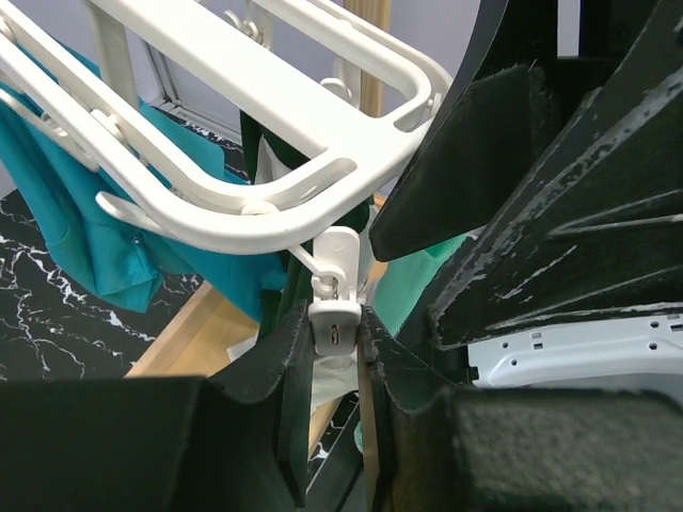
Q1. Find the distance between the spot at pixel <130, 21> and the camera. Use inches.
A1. 6

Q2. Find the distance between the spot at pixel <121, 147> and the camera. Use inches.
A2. 5

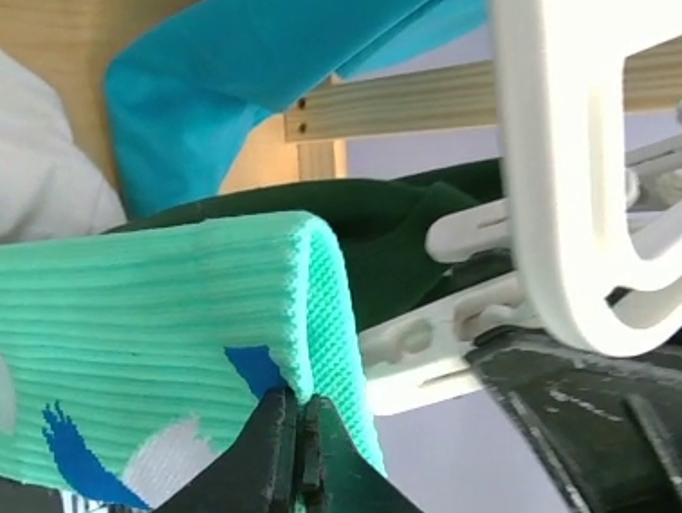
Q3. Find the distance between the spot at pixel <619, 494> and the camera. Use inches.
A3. 7

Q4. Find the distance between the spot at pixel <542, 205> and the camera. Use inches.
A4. 4

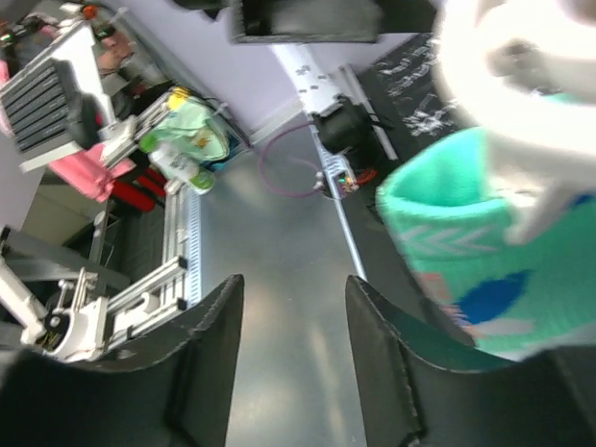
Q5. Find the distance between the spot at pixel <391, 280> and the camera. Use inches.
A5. 22

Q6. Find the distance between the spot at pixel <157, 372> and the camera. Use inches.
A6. 2

